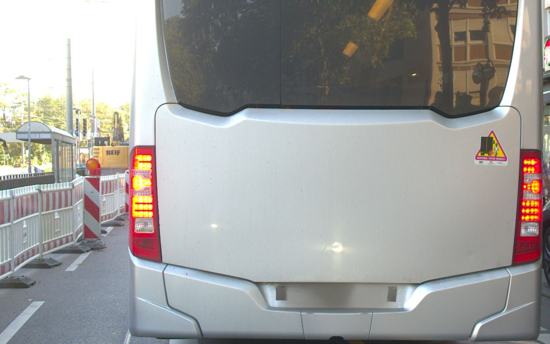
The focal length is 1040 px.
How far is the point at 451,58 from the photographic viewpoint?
19.9 feet

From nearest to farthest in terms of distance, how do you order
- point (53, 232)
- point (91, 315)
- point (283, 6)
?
point (283, 6)
point (91, 315)
point (53, 232)

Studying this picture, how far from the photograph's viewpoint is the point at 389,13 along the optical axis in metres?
6.07

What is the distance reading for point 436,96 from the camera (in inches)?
238

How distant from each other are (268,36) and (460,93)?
1.17 m

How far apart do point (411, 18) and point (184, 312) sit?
216 centimetres

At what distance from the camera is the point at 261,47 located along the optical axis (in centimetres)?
606

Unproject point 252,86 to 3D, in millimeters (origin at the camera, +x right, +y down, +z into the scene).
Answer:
(-129, -498, 6095)

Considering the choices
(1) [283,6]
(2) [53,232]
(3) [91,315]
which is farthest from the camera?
(2) [53,232]

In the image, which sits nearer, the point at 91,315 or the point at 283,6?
the point at 283,6

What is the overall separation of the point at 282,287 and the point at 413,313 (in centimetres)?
78

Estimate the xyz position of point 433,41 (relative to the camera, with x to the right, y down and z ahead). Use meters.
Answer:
(0.93, -0.76, 6.10)

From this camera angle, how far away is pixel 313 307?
603 centimetres

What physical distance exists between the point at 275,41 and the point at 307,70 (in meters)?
0.26

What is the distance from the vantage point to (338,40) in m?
6.09

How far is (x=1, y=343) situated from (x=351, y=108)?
3936 millimetres

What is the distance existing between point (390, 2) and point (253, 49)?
851 mm

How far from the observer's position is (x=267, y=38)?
606 cm

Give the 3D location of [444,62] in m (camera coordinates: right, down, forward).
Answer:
(0.98, -0.63, 6.03)

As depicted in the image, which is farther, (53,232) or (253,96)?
(53,232)

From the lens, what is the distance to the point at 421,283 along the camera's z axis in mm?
6070

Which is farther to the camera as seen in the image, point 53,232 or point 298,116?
point 53,232

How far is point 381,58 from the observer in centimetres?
605
